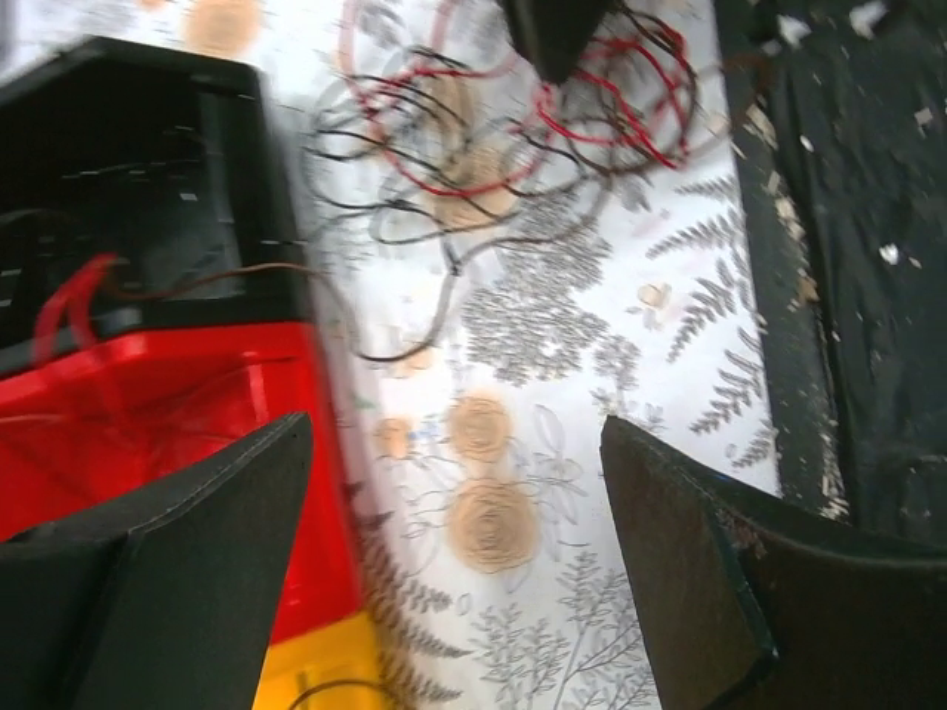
Aligning the TCP with the black open-topped plastic bin located at 142,154 requires a shift to the left.
The camera is separated from the black open-topped plastic bin located at 142,154 by 28.6 cm.
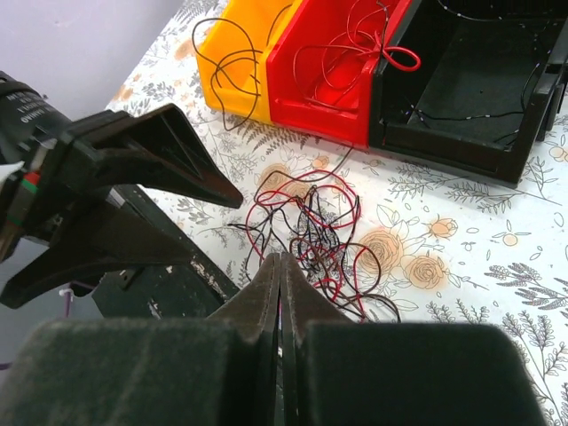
Aligning the TCP with the black open-topped plastic bin located at 495,64 requires a shift to the right.
The camera is separated from the black open-topped plastic bin located at 495,64 by 30.6 cm.
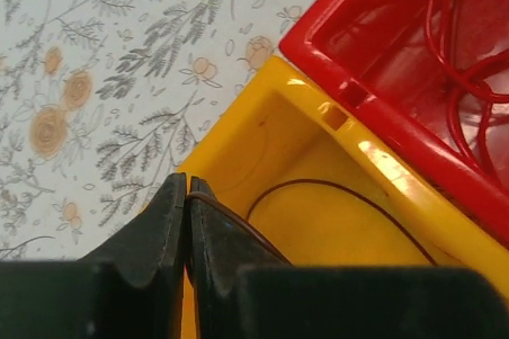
Aligning the TCP with the yellow bin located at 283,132 requires a shift to the right.
The camera is separated from the yellow bin by 19.5 cm.
